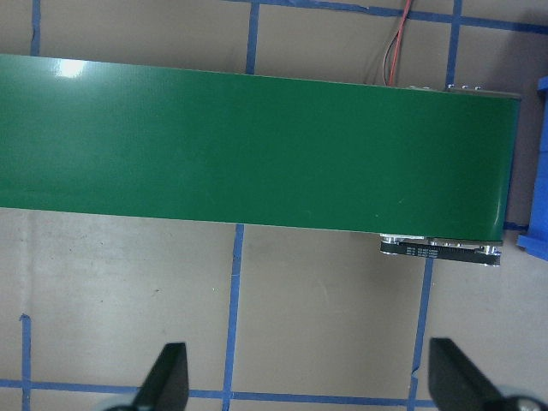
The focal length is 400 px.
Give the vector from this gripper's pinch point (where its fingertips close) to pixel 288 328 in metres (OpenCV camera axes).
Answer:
(0.005, 0.095, 0.336)

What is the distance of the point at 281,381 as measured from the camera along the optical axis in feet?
1.65

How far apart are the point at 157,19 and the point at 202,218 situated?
9.33 inches

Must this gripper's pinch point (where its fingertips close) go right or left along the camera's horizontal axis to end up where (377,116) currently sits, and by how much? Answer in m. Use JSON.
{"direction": "right", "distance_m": 0.091}

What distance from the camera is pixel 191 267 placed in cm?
48.2

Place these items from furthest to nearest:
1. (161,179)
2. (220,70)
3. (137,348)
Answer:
(137,348) → (220,70) → (161,179)

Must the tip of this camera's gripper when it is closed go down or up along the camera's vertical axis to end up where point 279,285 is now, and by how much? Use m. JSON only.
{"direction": "down", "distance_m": 0.041}

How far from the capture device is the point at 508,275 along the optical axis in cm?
50.3

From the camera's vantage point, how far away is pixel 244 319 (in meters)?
0.49

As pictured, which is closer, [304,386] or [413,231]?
[413,231]

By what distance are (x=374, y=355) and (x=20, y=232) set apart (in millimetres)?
456

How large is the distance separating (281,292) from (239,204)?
0.14 metres

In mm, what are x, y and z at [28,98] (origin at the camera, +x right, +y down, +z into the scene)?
(-242, -104, 388)

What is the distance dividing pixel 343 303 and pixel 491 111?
272 mm

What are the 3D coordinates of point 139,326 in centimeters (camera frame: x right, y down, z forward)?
(-16.6, 14.8, 48.7)

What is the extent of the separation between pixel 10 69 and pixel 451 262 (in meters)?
0.53

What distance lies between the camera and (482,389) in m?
0.11

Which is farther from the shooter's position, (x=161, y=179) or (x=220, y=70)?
(x=220, y=70)

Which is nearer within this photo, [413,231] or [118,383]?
[413,231]

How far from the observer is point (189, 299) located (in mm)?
487

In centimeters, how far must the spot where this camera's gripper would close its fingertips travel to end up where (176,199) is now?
27.4

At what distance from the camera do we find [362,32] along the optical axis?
18.22 inches

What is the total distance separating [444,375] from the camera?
13.1 cm

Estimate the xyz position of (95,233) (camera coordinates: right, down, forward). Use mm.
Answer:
(-214, 33, 473)

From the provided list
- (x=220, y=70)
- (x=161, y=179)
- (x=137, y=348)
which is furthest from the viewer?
(x=137, y=348)

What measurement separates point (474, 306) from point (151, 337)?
408mm

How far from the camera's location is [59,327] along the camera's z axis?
48.3cm
